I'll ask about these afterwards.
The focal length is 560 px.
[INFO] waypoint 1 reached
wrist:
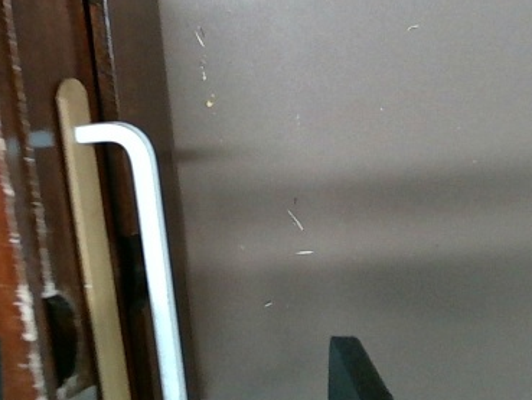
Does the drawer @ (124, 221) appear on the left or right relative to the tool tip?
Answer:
Left
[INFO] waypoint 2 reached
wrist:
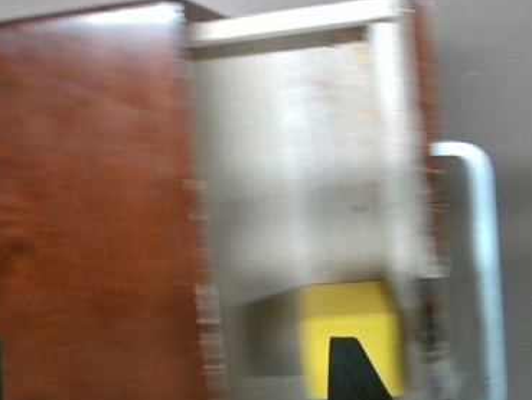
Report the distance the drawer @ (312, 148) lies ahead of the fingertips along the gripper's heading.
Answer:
Approx. 0.172 m
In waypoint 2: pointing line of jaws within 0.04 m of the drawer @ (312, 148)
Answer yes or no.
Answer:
No
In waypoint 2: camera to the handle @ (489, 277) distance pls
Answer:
Approx. 0.445 m
